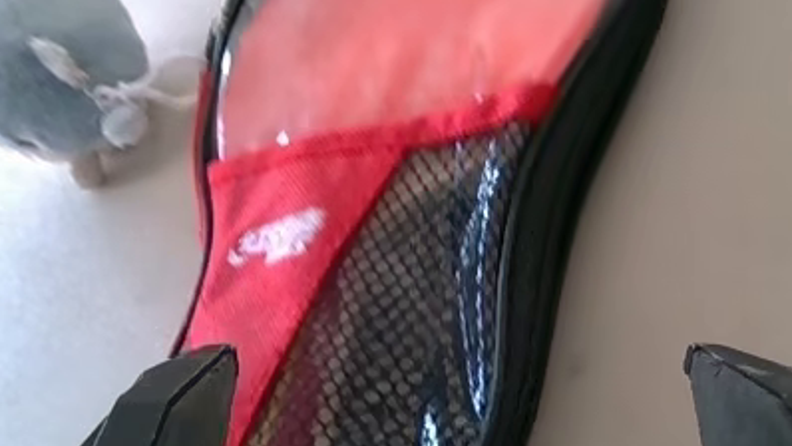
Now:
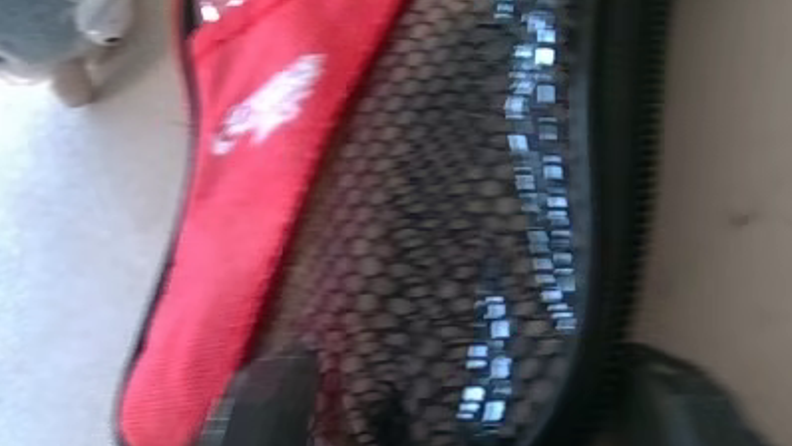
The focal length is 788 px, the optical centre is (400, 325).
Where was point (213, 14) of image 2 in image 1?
[231, 153]
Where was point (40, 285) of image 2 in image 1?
[37, 332]
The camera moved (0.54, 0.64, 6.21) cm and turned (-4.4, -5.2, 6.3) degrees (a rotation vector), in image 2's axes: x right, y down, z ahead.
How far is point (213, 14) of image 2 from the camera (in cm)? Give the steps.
Match in image 1: (231, 153)
Lens distortion: small
Without the rotation = (231, 153) rotated by (4.4, 5.2, -6.3) degrees = (281, 108)
Shift in y = 108 − 14 = 94 px
Pixels from centre = 108 − 325 = -217 px
Depth = (focal length × move down − pixels from centre × move ahead) ÷ shift = (788 × 0.64 − (-217) × 6.21) ÷ 94 = (504.32 − (-1347.57)) ÷ 94 = 1851.89 ÷ 94 = 19.7 cm
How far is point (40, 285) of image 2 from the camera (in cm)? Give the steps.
Match in image 1: (37, 332)
Lens distortion: small
Without the rotation = (37, 332) rotated by (4.4, 5.2, -6.3) degrees = (120, 307)
Shift in x = 120 − 40 = 80 px
Pixels from centre = 120 − 400 = -280 px
Depth = (focal length × move right − pixels from centre × move ahead) ÷ shift = (788 × 0.54 − (-280) × 6.21) ÷ 80 = (425.52 − (-1738.8)) ÷ 80 = 2164.32 ÷ 80 = 27.1 cm
